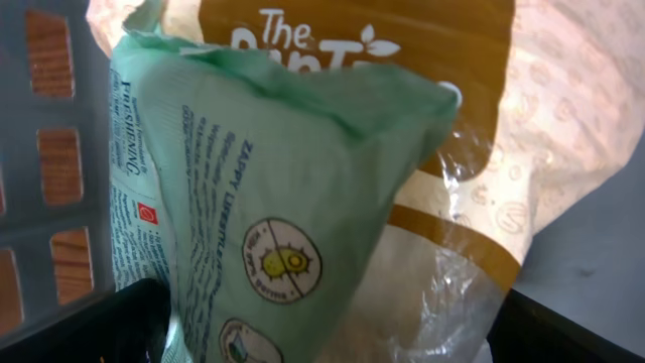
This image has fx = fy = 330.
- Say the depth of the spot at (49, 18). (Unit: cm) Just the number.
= 10.9
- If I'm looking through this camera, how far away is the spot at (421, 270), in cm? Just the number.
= 7.2
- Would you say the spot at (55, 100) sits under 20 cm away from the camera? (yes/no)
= yes
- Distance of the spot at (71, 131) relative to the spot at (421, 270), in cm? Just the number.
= 12.6
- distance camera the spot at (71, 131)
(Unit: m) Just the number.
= 0.116
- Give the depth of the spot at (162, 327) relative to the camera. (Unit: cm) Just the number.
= 9.1
